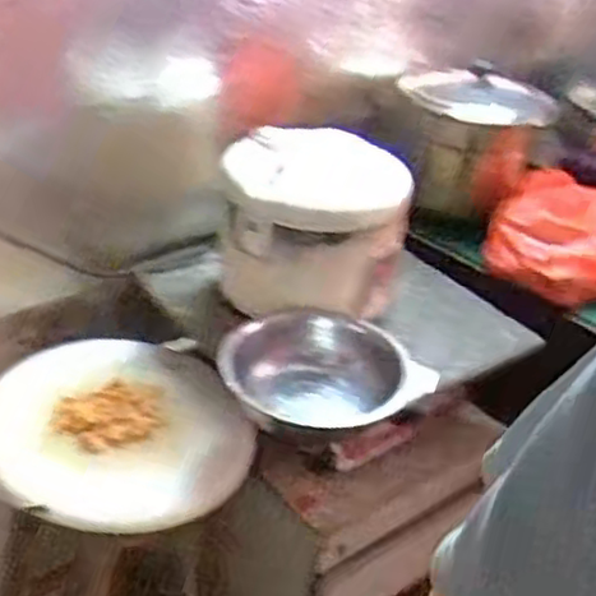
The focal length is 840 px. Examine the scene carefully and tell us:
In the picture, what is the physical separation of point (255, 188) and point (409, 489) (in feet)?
1.669

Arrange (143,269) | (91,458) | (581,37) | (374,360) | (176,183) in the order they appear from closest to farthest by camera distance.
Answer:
(91,458)
(374,360)
(143,269)
(176,183)
(581,37)

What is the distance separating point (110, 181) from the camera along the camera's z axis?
1.601 metres

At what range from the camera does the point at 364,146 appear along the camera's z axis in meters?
1.329

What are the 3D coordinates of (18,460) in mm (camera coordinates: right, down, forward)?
(-363, 211, 1071)

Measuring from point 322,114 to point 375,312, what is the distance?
475 mm

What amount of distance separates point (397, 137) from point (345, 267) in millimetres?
421

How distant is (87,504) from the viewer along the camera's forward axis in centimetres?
106.9

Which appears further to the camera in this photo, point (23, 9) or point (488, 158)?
point (488, 158)

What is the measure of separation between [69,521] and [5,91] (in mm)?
754

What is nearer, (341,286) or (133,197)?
(341,286)

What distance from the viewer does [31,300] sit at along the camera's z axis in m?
1.321

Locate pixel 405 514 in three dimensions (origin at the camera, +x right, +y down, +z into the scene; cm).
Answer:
(16.0, 32.6, 127.3)

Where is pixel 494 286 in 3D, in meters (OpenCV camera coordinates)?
(0.336, -0.020, 1.468)

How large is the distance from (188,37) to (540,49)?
4.016 ft

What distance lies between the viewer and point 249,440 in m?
1.261

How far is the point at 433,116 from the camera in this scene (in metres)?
1.535

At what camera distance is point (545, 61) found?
2.320 metres

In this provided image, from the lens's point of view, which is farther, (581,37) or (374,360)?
(581,37)

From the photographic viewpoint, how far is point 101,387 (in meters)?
1.239

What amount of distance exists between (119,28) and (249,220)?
0.385 m

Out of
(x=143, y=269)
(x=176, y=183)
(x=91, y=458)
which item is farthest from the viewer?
(x=176, y=183)

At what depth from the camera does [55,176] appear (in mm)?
1564
